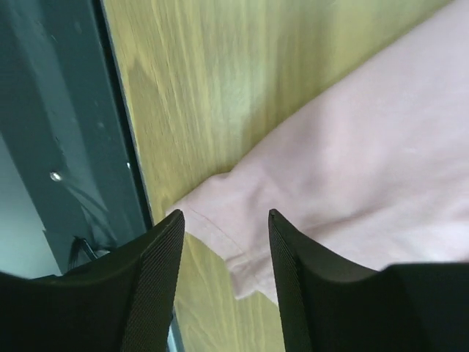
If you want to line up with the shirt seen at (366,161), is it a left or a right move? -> Right
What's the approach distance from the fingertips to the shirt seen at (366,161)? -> 1.7 inches
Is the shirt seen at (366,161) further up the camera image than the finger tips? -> Yes
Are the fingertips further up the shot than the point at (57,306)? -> Yes
